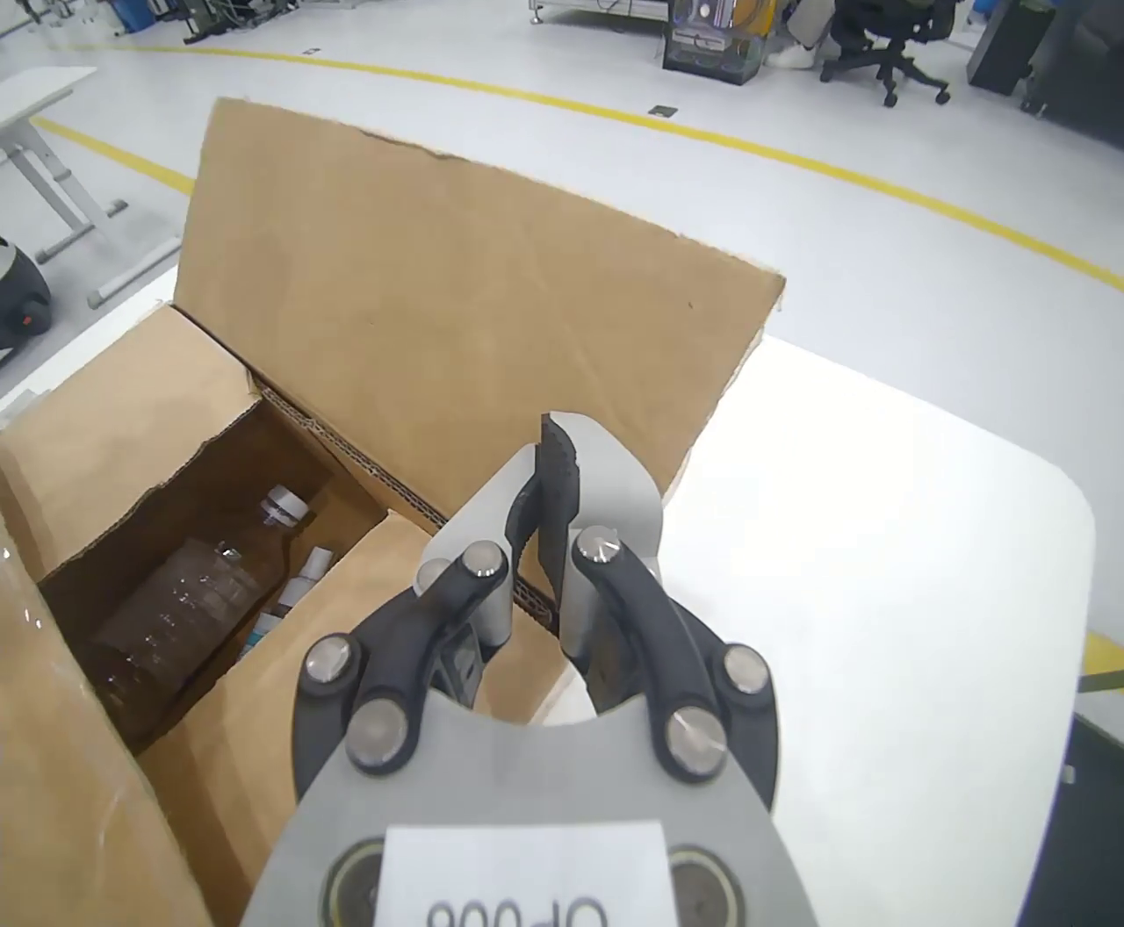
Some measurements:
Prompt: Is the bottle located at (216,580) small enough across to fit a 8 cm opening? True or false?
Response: True

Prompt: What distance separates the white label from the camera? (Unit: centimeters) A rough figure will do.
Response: 4 cm

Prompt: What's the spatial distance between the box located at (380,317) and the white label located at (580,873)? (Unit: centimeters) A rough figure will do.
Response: 18 cm

